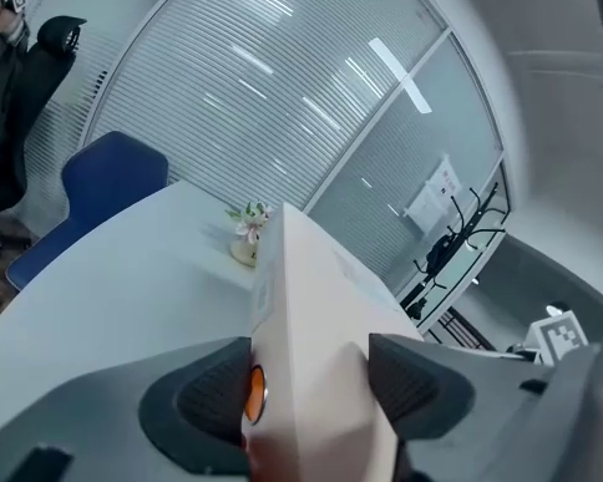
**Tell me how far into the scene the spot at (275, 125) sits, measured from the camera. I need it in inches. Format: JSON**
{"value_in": 27.9}

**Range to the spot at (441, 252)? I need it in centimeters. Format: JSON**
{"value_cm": 94.0}

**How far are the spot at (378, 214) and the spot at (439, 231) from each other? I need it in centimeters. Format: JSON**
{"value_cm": 58.2}

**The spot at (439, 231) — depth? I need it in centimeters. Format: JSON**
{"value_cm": 116.2}

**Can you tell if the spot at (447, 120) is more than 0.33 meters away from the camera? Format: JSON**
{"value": true}

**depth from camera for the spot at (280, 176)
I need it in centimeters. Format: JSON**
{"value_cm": 81.4}

